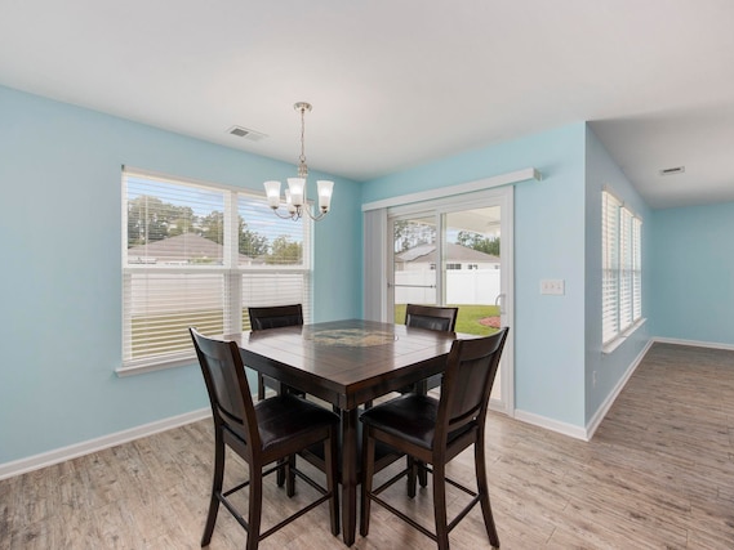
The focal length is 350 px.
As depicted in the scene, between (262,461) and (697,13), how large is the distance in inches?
109

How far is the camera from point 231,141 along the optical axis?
10.1 ft

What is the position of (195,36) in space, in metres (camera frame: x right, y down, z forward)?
(-0.87, -1.20, 1.74)

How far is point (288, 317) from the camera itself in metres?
2.98

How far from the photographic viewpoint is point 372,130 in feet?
9.61

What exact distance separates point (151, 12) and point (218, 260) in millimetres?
2025

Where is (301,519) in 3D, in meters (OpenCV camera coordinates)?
(-0.35, 1.28, 1.83)

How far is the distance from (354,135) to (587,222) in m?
2.03

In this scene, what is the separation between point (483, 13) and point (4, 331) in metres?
3.27

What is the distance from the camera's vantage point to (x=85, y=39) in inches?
68.4

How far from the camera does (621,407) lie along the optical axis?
3.41 meters

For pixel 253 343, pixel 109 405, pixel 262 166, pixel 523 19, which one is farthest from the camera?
pixel 262 166

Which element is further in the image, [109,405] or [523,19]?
[109,405]

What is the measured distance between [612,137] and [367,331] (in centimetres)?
274

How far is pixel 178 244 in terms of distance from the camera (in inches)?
117

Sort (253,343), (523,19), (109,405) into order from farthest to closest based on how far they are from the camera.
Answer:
1. (109,405)
2. (253,343)
3. (523,19)

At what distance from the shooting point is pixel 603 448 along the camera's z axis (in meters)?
2.62

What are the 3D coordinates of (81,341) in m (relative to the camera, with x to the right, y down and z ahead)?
(-2.04, 0.48, 2.43)

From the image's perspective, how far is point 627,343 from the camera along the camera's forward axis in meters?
4.29

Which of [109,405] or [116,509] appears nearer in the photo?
[116,509]

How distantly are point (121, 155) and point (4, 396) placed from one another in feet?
5.89

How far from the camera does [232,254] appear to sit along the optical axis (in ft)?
10.9
